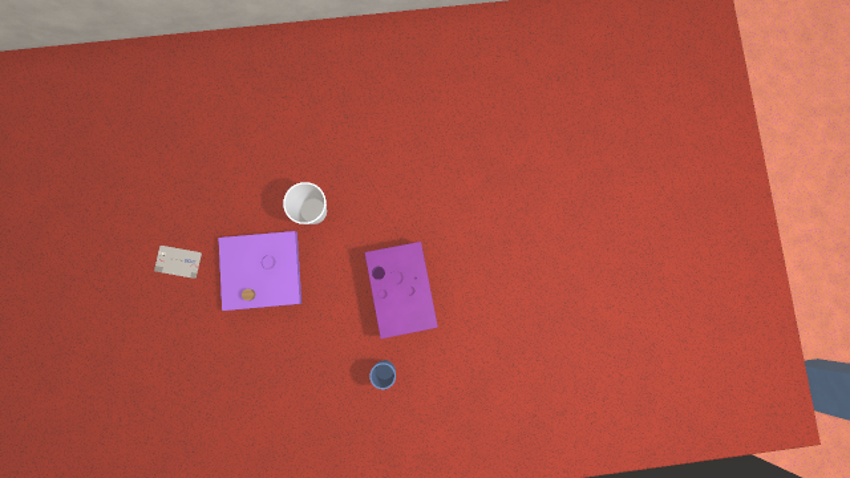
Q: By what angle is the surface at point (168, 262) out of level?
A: 0°
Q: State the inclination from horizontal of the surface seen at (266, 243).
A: 0°
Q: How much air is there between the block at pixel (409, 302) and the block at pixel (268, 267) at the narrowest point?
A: 14.1 centimeters
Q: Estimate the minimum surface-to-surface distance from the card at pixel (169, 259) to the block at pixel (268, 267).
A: 4.3 centimeters
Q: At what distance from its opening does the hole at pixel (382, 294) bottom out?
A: 0.7 centimeters
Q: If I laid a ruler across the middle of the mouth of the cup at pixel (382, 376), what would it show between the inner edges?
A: 4.3 centimeters
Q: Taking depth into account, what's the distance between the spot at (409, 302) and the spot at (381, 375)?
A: 17.0 centimeters
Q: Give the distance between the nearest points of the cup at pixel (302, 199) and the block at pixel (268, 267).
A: 2.4 centimeters
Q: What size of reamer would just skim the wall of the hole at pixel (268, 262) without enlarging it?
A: 2.8 centimeters
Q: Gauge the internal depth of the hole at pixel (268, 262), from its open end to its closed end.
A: 0.7 centimeters
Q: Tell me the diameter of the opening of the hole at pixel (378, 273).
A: 2.6 centimeters
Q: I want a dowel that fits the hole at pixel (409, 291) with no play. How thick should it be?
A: 1.9 centimeters
